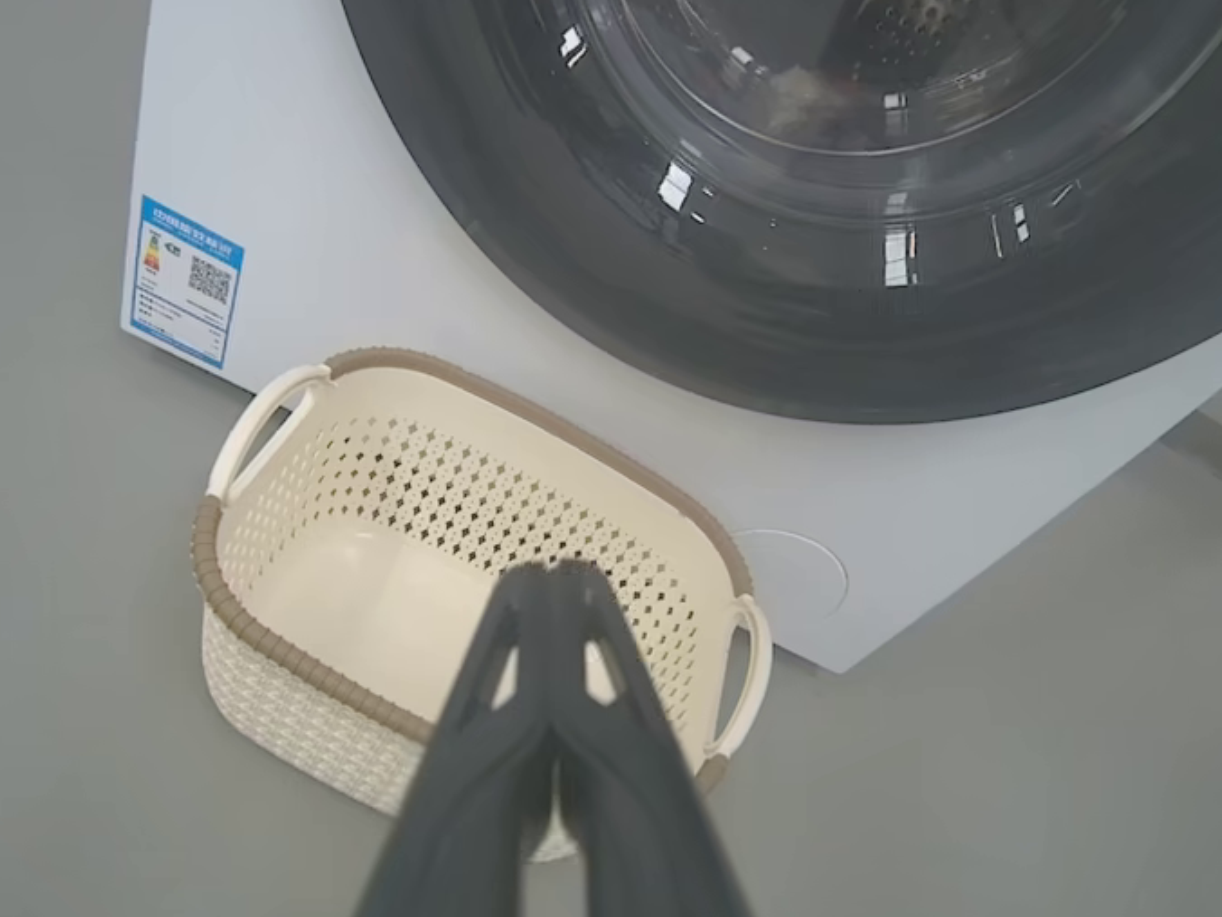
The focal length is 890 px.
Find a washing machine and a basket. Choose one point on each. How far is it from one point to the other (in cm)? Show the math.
Washing machine: at (846, 125), depth ~ 42.1 cm
Basket: at (422, 483), depth ~ 55.4 cm
Difference in the image plane ~ 28.8 cm
Depth difference = 55.4 - 42.1 = 13.3 cm
Distance = sqrt(difference in the image plane**2 + depth difference**2) = sqrt(28.8**2 + 13.3**2) = 31.7 cm
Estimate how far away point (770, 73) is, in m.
0.42
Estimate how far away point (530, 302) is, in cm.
49.0
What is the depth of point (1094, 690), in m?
0.81
